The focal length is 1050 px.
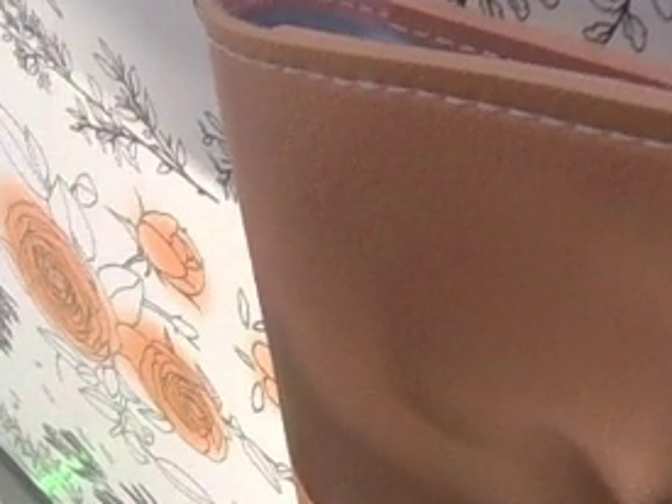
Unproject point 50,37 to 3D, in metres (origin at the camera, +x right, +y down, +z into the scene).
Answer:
(-0.045, -0.035, 0.175)

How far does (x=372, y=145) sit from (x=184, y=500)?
0.157 metres

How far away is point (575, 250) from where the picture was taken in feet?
0.276

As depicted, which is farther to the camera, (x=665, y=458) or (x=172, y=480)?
(x=172, y=480)

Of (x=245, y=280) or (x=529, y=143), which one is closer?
(x=529, y=143)

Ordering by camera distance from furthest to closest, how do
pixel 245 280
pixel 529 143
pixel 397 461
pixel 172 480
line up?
pixel 172 480 → pixel 245 280 → pixel 397 461 → pixel 529 143

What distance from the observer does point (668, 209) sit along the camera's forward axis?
0.076 m

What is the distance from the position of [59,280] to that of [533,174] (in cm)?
16.1

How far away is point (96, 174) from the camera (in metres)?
0.187

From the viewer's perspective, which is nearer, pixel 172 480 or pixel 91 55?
pixel 91 55

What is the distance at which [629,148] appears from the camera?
0.250ft

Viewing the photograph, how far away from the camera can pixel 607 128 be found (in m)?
0.077

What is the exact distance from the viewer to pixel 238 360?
0.179 meters

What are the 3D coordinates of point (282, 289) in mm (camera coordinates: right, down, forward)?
(-6, 4, 120)

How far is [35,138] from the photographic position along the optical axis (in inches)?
7.87

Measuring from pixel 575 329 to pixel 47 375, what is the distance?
0.202 m

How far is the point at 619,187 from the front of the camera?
78 mm

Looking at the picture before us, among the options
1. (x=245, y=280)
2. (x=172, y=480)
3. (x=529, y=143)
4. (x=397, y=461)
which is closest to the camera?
(x=529, y=143)

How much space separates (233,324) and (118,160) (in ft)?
0.108

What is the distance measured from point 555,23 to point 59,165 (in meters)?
0.124

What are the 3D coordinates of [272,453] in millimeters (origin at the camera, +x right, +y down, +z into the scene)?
(-10, 35, 187)

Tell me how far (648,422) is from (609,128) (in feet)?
0.086

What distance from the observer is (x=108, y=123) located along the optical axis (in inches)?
6.83
